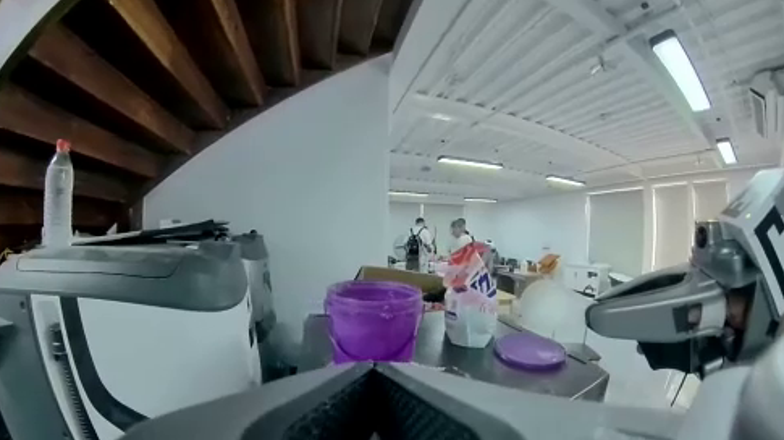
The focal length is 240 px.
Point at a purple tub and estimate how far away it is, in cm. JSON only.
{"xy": [372, 317], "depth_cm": 33.8}
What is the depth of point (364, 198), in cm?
162.5
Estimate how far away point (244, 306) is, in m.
0.529
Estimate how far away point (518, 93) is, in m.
2.018
